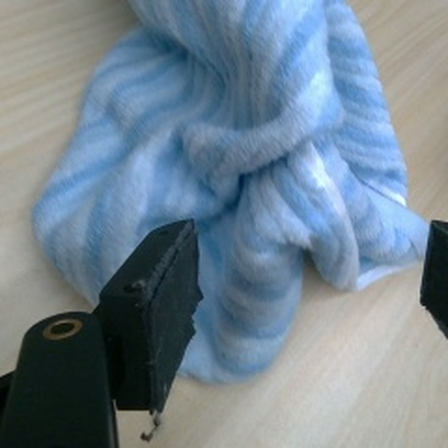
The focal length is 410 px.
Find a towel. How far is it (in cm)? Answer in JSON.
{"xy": [234, 137], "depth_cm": 12.5}
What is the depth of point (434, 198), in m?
0.26
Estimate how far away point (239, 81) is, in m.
0.14
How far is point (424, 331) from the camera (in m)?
0.21
